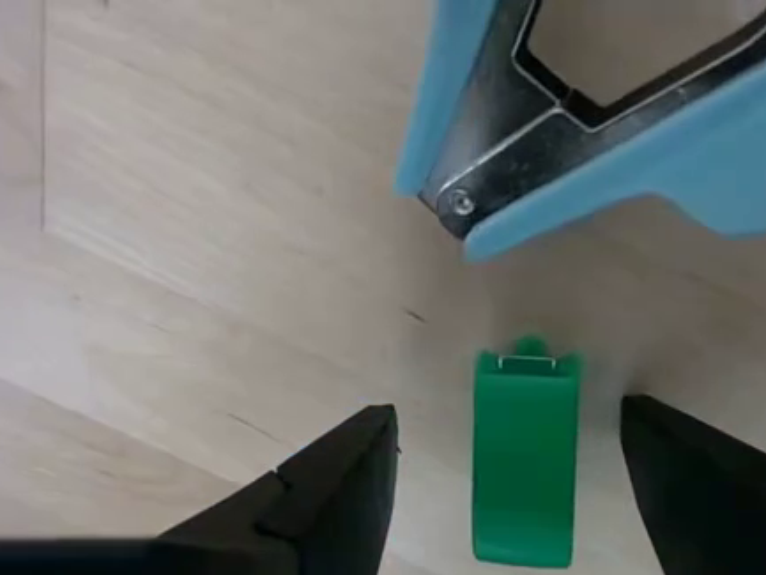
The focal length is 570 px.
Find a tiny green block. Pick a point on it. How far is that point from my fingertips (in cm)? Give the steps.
Where the fingertips would meet: pixel (511, 420), depth ~ 10.9 cm
Tiny green block: pixel (524, 462), depth ~ 9.1 cm
Ahead = object depth - fingertip depth = 9.1 - 10.9 = -1.8 cm
Right of the fingertips ~ 0.0 cm
Down from the fingertips ~ 0.4 cm
Straight-line distance = sqrt(ahead**2 + right**2 + down**2) = sqrt((-1.8)**2 + 0.0**2 + 0.4**2) = 1.8 cm
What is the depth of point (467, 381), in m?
0.096
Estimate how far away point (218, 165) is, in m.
0.085
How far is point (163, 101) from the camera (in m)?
0.081
